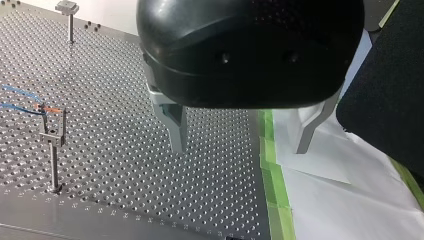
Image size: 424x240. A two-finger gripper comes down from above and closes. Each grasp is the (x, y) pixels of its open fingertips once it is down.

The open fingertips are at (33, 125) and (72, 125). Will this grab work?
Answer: Yes

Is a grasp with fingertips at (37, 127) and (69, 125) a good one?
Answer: Yes

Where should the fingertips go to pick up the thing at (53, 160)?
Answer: [[33, 127], [73, 125]]

